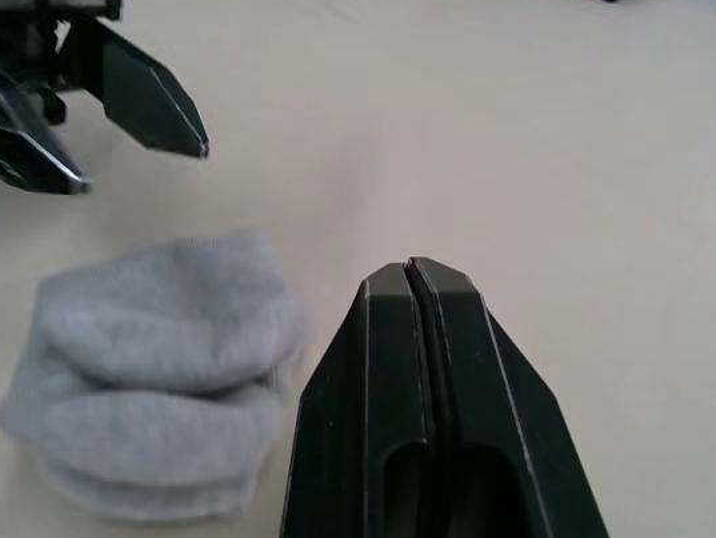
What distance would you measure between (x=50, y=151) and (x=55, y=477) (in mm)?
88

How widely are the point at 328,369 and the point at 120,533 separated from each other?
10.7 cm

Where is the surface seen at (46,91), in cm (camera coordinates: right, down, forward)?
(-11.3, -6.4, 18.8)

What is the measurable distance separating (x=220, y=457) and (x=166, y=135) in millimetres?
100

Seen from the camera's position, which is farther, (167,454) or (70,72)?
(70,72)

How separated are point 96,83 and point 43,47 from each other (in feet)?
0.062

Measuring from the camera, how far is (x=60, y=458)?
13.8 cm

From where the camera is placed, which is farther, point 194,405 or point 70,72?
point 70,72

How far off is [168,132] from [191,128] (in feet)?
0.035

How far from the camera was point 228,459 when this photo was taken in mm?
134

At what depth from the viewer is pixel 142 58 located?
0.564 ft

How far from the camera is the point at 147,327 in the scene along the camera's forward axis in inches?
5.81

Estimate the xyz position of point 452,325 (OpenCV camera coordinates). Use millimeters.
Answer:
(12, 7, 69)

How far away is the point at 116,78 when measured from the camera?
0.582 ft

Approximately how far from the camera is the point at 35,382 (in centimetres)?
14.2

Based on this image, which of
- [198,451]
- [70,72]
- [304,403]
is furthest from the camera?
[70,72]

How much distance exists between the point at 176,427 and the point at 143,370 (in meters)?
0.018

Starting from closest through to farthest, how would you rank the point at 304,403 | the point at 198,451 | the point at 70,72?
the point at 304,403 → the point at 198,451 → the point at 70,72

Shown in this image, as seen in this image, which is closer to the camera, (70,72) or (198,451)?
(198,451)

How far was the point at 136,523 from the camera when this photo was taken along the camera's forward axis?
0.462ft

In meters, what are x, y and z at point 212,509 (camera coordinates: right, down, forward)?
(-0.038, 0.063, 0.139)

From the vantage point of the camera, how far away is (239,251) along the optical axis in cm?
16.2

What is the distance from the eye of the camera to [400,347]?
67mm
